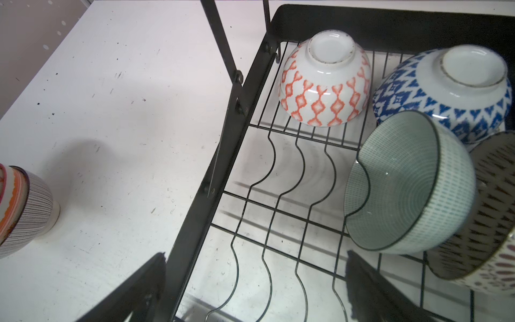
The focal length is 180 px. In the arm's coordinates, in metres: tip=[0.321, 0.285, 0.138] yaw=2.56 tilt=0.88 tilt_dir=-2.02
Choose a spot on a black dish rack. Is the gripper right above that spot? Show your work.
Black dish rack: at (394, 34)
Spot straight below the gripper: (272, 252)
Gap right in the picture ≈ 0.164 m
Gap up in the picture ≈ 0.240 m
Picture right, in the arm's axes = (cos(yaw), sin(yaw)) = (cos(2.56), sin(2.56)) = (-0.836, 0.549)
Picture up, in the arm's axes = (-sin(yaw), cos(yaw)) = (-0.549, -0.836)
Move = gap right × picture right + gap up × picture up = 0.164 × (-0.836, 0.549) + 0.240 × (-0.549, -0.836) = (-0.269, -0.111) m
Target = tip + move = (0.321, 0.285) + (-0.269, -0.111) = (0.052, 0.174) m
Length of the move = √((-0.269)² + (-0.111)²) = 0.291 m
Lined up (within 0.02 m)? 0.291 ≥ 0.02, so no
